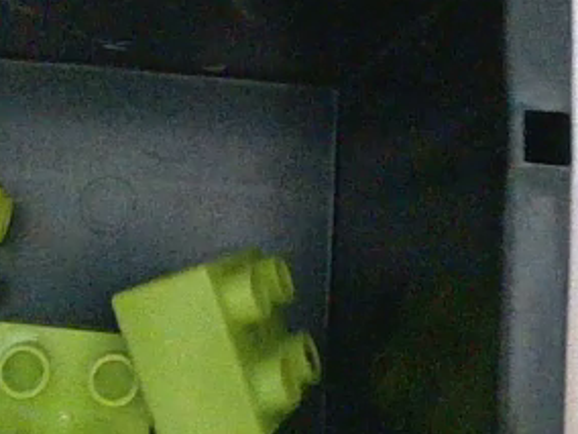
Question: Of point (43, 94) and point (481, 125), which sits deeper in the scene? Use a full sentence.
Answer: Of point (43, 94) and point (481, 125), the one sitting further away is point (43, 94).

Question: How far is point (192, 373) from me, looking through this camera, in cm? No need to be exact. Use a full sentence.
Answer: The estimated depth of point (192, 373) from the camera is 13 cm.

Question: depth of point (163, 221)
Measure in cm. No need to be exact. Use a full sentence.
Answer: The distance from the camera to point (163, 221) comes out to 17 cm.

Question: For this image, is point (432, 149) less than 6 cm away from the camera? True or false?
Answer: false

